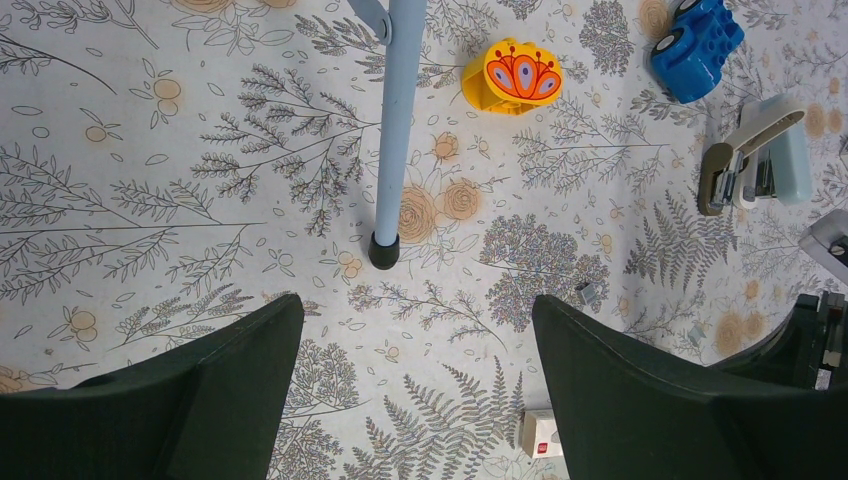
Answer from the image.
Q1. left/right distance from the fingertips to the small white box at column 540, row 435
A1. 3.5 inches to the right

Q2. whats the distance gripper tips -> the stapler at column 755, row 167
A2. 16.2 inches

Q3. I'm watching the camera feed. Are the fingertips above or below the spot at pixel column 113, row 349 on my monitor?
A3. above

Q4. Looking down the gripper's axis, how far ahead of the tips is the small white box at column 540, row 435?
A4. 0.6 inches

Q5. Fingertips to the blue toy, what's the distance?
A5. 13.3 inches

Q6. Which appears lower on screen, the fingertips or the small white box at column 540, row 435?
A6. the small white box at column 540, row 435

